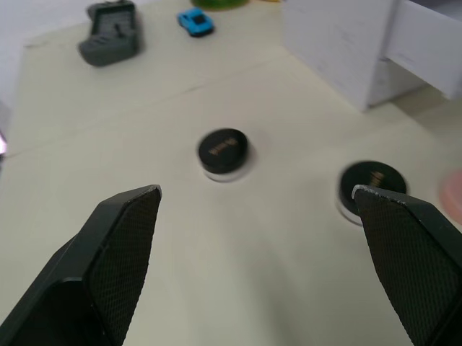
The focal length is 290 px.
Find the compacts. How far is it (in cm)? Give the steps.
Pixel: (223, 152)
Opposite edges: (223, 128), (223, 182)
Apparent span = 182 - 128 = 54 px
Physical span: about 5.7 cm
Distance from the camera = focal length * physical span / apparent span = 290 * 5.7 / 54 = 30.6 cm
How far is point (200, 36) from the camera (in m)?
0.506
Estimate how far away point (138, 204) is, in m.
0.080
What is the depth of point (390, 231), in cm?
7.9
